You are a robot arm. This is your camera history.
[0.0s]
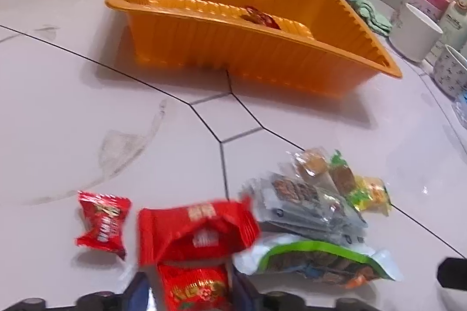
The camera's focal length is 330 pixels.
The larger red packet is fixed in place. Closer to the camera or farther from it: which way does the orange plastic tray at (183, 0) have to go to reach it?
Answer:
Closer.
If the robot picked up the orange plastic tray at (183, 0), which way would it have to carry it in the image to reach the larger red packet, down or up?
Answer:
Down.
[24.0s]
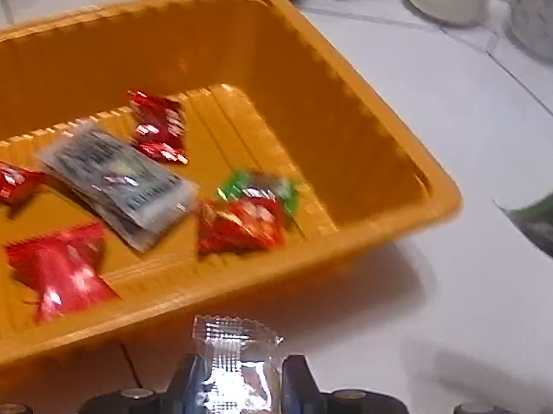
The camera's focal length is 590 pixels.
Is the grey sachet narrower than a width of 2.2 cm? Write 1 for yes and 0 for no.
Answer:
0
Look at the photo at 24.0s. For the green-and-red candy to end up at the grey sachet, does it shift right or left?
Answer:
Left.
